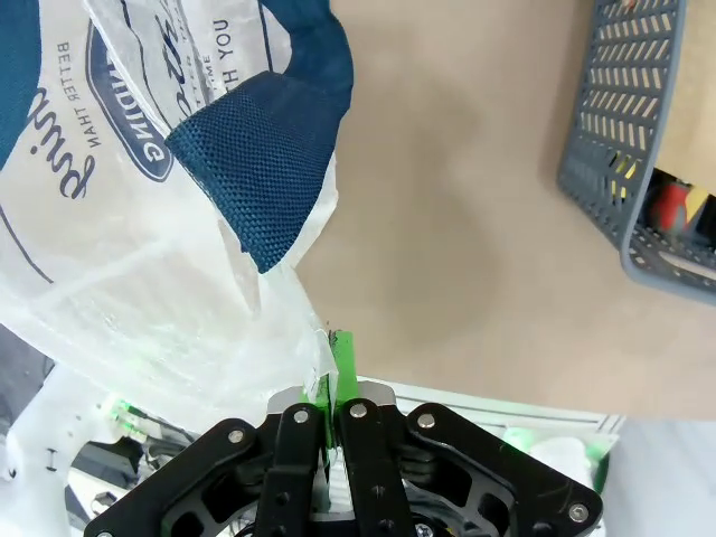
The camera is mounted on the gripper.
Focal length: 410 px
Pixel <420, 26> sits 26.3cm from the camera.
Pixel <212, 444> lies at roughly 9.5cm from the camera.
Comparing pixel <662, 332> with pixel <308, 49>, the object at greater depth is pixel <662, 332>.
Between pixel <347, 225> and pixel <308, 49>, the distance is 15.0cm.
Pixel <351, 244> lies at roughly 34.5cm from the camera.
